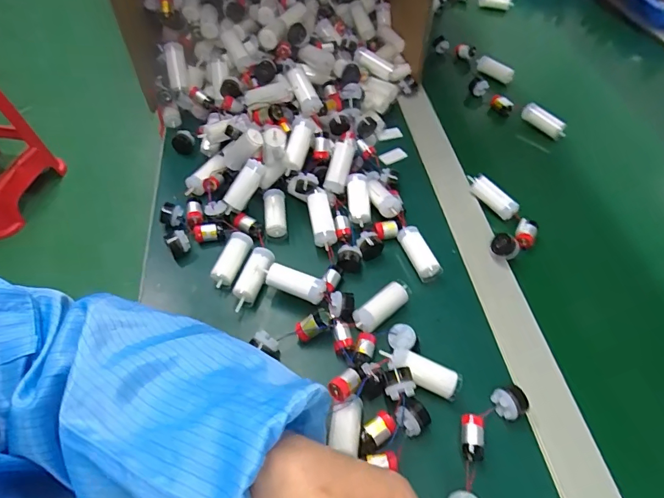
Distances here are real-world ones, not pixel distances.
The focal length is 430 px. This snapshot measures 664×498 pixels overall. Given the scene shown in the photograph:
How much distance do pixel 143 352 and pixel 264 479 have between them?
4.43 inches

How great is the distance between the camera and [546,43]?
99.1 centimetres

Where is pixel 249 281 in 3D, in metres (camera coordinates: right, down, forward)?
(-0.071, 0.028, 0.370)

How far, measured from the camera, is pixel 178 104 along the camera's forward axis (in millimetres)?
524

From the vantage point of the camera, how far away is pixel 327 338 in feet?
1.202

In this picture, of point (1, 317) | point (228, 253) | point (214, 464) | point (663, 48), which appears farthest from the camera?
point (663, 48)

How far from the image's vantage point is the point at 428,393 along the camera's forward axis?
32.1 centimetres

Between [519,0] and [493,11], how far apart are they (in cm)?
27.1

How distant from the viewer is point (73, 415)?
23.7cm

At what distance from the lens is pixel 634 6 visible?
733 millimetres

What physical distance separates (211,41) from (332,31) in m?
0.146

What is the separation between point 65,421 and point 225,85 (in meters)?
0.365

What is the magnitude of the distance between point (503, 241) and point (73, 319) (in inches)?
13.76

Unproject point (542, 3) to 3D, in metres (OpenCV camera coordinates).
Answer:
(0.456, -0.533, 0.939)

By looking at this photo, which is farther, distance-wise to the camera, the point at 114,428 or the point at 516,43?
the point at 516,43

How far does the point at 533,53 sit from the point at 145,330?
1.070 metres

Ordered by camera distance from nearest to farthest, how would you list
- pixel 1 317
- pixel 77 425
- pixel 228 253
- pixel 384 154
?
pixel 77 425
pixel 1 317
pixel 228 253
pixel 384 154

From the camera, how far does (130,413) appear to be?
0.241m

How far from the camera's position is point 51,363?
259 mm

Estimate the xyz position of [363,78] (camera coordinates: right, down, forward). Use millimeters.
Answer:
(37, -199, 507)

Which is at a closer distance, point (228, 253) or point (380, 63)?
point (228, 253)

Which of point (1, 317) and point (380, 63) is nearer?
point (1, 317)

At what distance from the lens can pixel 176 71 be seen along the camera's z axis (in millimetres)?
511
